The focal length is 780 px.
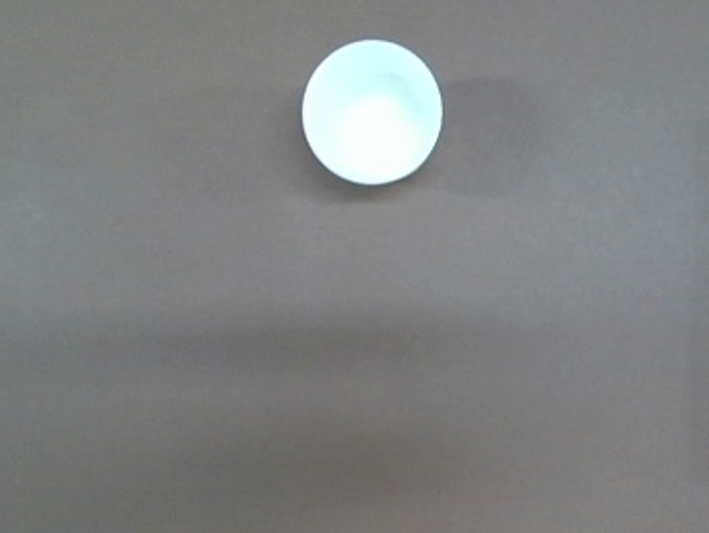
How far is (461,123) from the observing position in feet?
1.665

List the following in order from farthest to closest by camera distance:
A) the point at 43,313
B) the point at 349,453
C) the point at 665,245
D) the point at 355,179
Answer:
the point at 43,313 > the point at 349,453 > the point at 665,245 > the point at 355,179

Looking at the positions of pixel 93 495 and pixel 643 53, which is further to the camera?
pixel 93 495

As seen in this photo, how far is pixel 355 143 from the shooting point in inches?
20.40

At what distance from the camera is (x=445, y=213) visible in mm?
509

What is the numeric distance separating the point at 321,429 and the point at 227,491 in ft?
0.262

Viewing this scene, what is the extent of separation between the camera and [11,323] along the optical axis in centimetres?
55.9

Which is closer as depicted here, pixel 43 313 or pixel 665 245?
pixel 665 245

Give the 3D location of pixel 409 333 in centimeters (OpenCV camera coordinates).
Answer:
(3.7, 4.5, 51.3)

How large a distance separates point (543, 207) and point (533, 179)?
0.75 inches

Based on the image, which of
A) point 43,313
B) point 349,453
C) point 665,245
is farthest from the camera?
point 43,313

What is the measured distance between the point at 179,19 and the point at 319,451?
0.977 ft

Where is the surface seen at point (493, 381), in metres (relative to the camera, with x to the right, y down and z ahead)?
(0.092, 0.076, 0.503)

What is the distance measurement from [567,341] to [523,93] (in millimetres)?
163

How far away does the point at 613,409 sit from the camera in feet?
1.606

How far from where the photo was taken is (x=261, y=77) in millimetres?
530

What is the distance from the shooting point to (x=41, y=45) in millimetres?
554

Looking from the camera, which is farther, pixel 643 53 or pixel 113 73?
pixel 113 73

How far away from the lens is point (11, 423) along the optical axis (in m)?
0.560

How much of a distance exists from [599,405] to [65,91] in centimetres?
41.0

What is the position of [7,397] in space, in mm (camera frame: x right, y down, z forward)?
(-238, 92, 560)

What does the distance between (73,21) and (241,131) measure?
0.430ft

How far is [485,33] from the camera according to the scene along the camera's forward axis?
50.5cm
